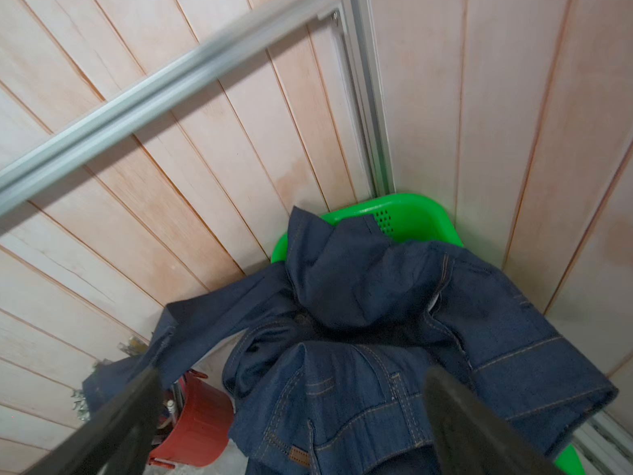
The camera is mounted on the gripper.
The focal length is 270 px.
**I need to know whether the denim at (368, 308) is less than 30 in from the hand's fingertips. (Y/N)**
Y.

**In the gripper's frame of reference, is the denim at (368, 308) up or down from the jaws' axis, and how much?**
Down: 6.7 in.

